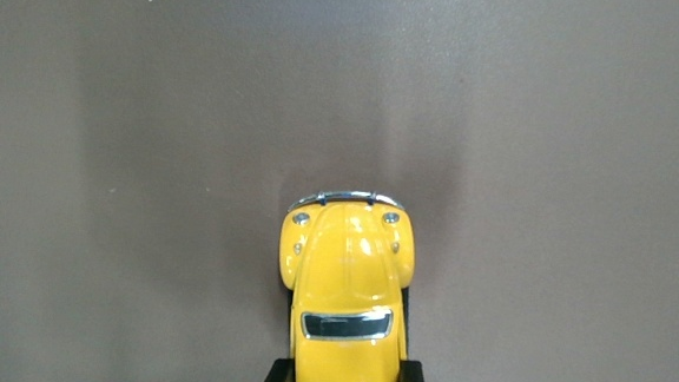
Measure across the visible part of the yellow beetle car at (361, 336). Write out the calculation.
Real size ≈ 3.9 cm
Edges: (290, 336), (406, 336)
Apparent size = 406 − 290 = 116 px
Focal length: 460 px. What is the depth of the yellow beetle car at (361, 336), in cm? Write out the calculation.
Depth = focal length × real size ÷ apparent size = 460 × 3.9 ÷ 116 = 15.5 cm
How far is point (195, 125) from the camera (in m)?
0.166
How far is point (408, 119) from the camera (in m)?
0.171
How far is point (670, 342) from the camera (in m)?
0.194
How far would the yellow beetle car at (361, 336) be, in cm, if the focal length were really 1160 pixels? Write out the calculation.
Depth = focal length × real size ÷ apparent size = 1160 × 3.9 ÷ 116 = 39.0 cm
